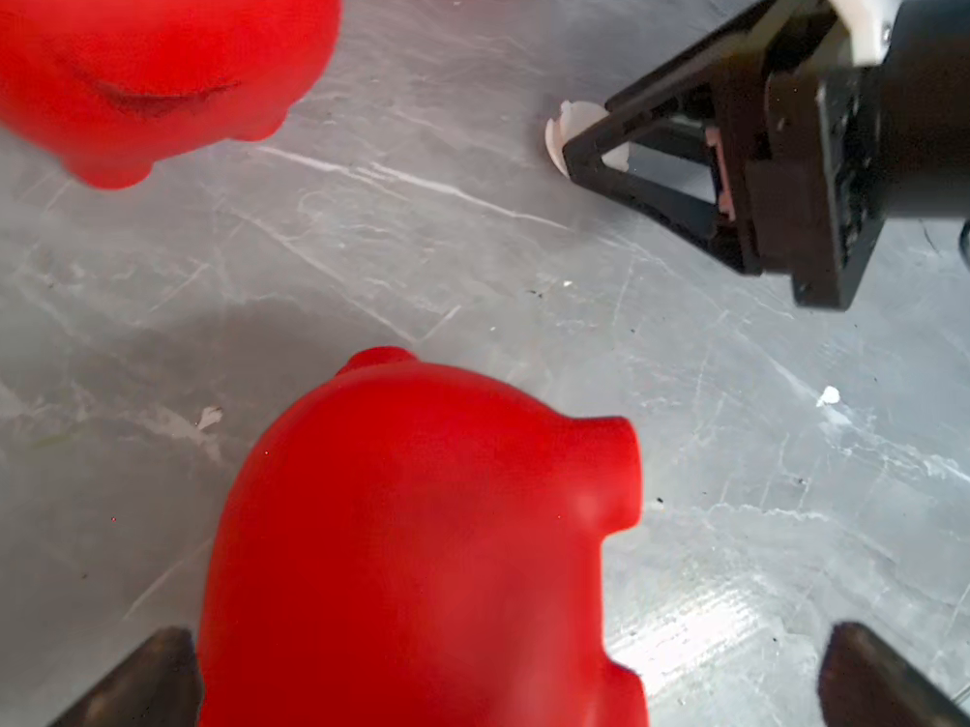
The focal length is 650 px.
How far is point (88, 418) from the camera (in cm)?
20.1
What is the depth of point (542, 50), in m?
0.286
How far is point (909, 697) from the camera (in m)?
0.079
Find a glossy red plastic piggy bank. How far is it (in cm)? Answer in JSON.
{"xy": [423, 708], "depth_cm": 12.0}
